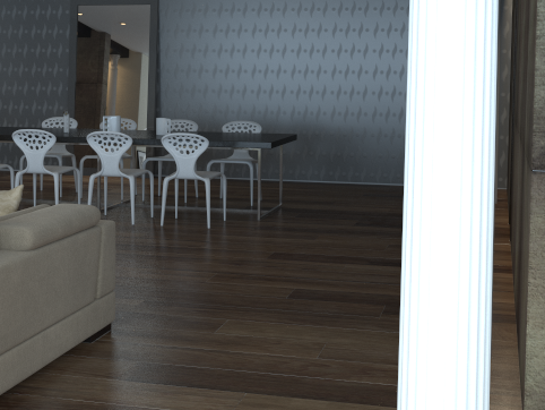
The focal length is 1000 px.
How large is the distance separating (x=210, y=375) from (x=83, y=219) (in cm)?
98

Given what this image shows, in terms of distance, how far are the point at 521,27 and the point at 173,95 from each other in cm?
690

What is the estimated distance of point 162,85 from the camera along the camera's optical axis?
12690 mm

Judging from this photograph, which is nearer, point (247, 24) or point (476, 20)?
point (476, 20)

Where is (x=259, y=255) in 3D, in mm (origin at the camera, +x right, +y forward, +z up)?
(-100, 7541, -374)

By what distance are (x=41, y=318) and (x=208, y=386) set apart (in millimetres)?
801

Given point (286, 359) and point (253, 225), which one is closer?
point (286, 359)

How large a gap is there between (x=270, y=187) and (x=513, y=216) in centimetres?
495

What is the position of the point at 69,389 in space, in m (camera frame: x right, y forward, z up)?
(-0.88, 4.36, -0.80)

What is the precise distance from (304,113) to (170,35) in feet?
6.53

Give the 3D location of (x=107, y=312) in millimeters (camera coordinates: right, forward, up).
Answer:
(-860, 5229, -557)

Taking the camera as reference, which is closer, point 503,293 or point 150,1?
point 503,293

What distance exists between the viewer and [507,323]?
5678mm

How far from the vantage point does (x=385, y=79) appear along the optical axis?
12083 mm

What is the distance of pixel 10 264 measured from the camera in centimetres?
413

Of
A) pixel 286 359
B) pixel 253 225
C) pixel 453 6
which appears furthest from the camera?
pixel 253 225

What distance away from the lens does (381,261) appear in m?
7.41

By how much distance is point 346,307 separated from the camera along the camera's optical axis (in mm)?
5959

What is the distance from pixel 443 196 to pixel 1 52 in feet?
39.5

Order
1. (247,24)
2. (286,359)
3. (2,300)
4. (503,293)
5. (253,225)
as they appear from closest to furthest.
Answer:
1. (2,300)
2. (286,359)
3. (503,293)
4. (253,225)
5. (247,24)

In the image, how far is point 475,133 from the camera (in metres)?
1.92

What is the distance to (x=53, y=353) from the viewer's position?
4.59 meters

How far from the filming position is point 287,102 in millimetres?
12372
